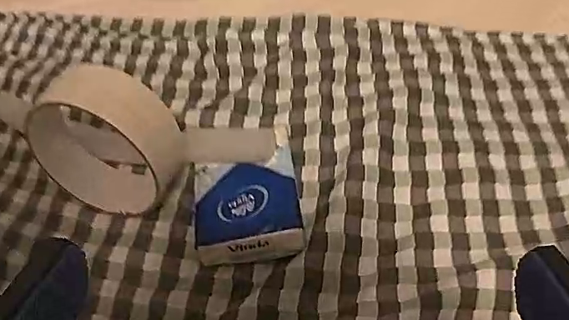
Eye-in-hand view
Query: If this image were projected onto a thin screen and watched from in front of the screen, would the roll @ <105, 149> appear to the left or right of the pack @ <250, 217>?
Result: Left.
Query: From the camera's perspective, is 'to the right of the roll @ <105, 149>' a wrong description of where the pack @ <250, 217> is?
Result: No.
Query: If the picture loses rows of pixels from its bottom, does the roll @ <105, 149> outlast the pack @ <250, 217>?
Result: Yes.
